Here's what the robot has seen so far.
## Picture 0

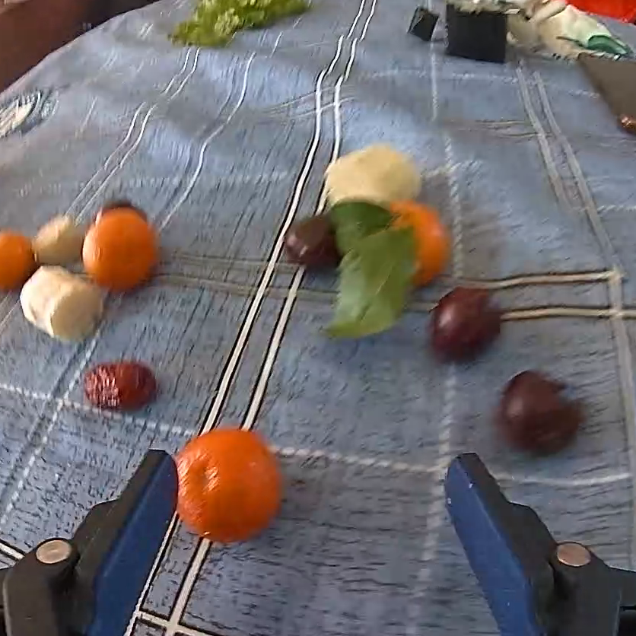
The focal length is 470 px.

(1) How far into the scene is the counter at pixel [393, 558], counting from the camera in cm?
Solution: That's 12.7 centimeters.
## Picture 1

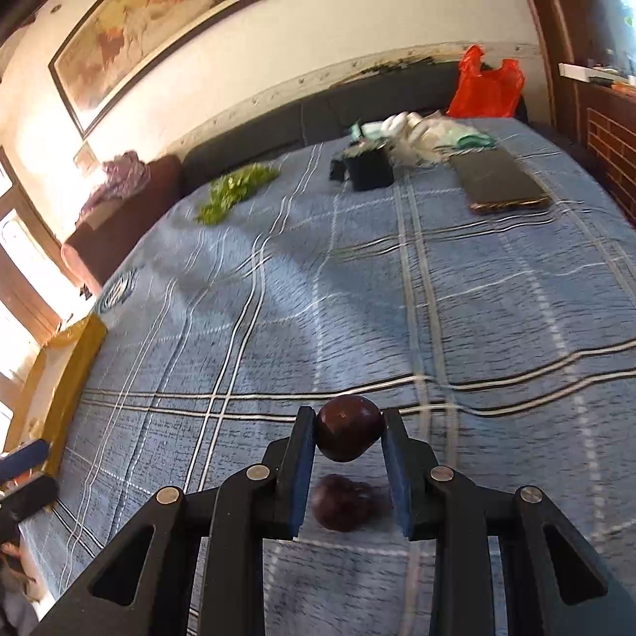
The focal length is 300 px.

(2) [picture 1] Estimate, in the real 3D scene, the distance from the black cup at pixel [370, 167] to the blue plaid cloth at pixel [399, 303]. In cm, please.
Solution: I get 20.9 centimeters.
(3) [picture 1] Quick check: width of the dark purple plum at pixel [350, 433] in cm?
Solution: 2.8 centimeters wide.
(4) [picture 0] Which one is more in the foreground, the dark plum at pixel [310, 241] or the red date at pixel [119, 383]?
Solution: That would be the red date.
